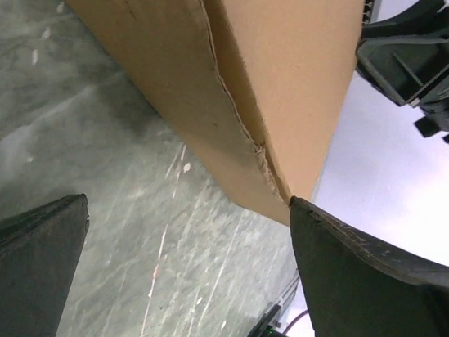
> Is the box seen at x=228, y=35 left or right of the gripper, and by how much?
About 0.014 m right, I think.
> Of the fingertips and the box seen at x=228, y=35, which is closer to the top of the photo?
The box seen at x=228, y=35 is closer to the top edge than the fingertips.
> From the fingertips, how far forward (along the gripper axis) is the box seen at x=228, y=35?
I'd say 0.010 m.
